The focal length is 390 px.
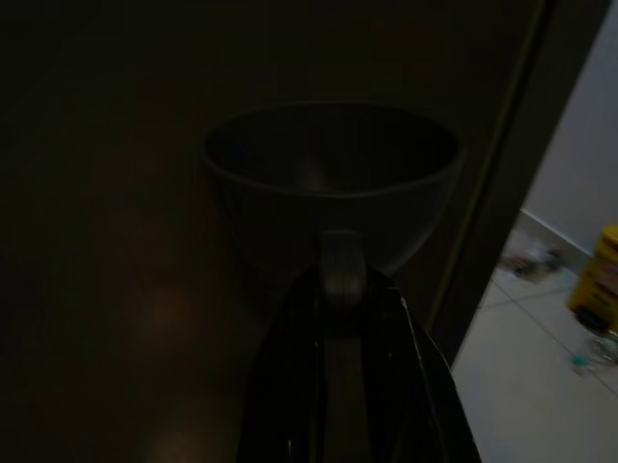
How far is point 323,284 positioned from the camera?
0.303 feet

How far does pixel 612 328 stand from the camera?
1.00 meters

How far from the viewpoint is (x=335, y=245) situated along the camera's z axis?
102mm

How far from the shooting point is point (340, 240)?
104 mm

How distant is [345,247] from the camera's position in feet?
0.33

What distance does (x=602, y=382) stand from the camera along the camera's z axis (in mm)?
898

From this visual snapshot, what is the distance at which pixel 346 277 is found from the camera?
93 millimetres

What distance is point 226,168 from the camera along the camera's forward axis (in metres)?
0.16

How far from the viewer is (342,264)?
96 mm
